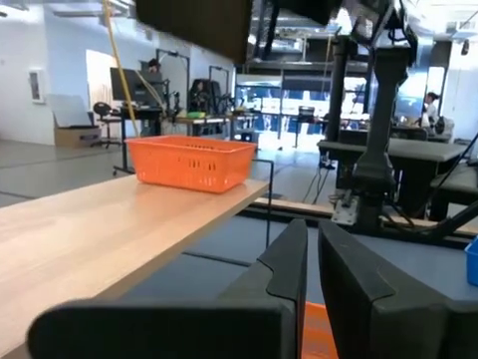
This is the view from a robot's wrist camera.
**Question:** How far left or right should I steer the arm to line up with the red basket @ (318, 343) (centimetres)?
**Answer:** Right: 2.8 centimetres.

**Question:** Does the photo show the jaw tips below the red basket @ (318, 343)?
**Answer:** No.

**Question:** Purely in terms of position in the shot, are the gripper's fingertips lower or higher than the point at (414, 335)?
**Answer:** Higher.

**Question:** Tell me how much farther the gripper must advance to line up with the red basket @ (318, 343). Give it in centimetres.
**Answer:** ~17.3 centimetres.

